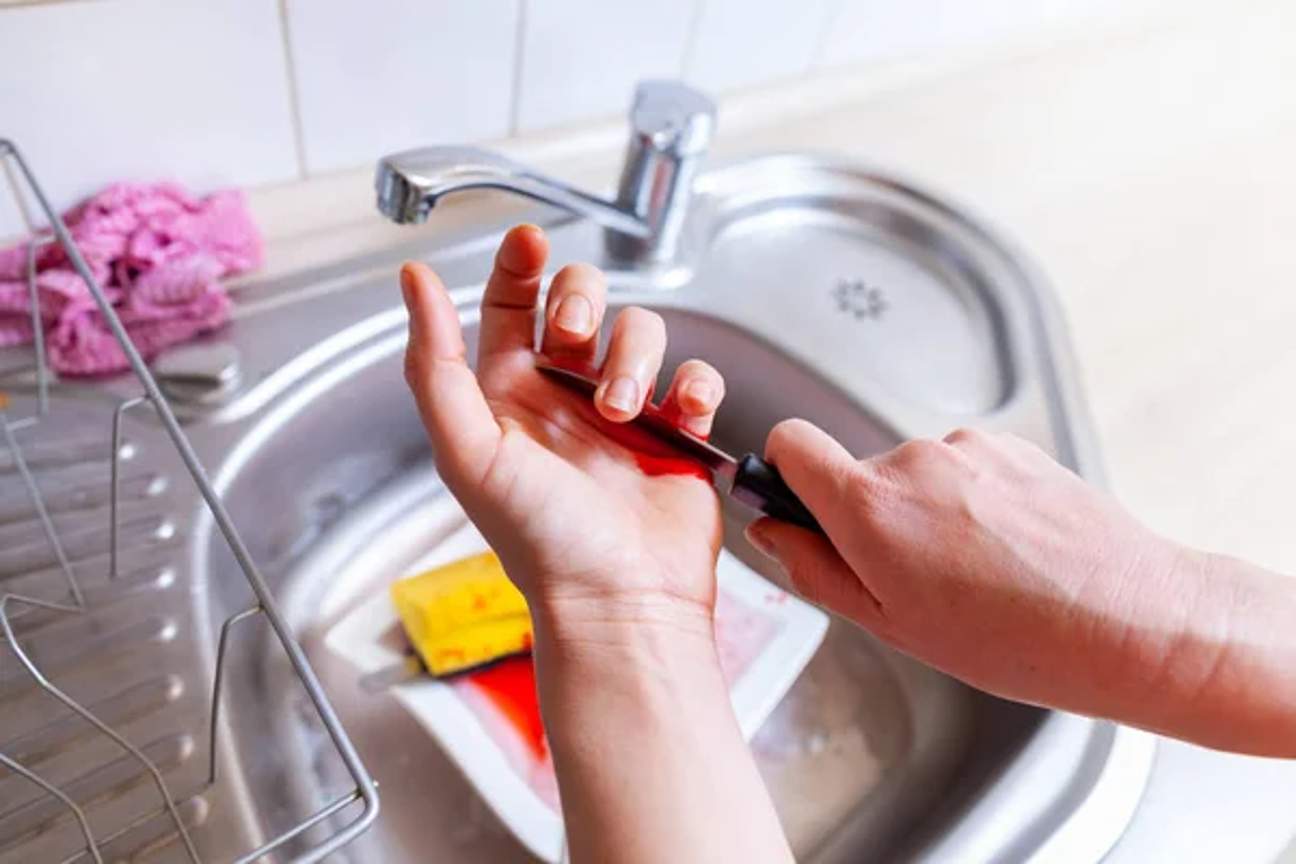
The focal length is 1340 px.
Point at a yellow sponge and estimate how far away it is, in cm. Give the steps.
Location: (463, 614)
Opposite edges: (396, 608), (530, 623)
Size in the image = sqrt((530 - 396)^2 + (623 - 608)^2) = 135 px
Physical size: about 6.3 cm
Distance = focal length * physical size / size in the image = 1340 * 6.3 / 135 = 62.5 cm
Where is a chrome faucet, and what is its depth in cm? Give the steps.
Location: (638, 193)
Opposite edges: (379, 193), (698, 163)
Size in the image = sqrt((698 - 379)^2 + (193 - 163)^2) = 320 px
Physical size: about 16.0 cm
Distance = focal length * physical size / size in the image = 1340 * 16.0 / 320 = 67.0 cm
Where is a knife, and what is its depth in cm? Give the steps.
Location: (713, 459)
Opposite edges: (536, 363), (821, 528)
Size in the image = sqrt((821 - 536)^2 + (528 - 363)^2) = 329 px
Physical size: about 13.1 cm
Distance = focal length * physical size / size in the image = 1340 * 13.1 / 329 = 53.4 cm
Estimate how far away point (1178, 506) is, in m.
0.676
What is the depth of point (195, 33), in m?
0.584
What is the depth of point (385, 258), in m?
0.669
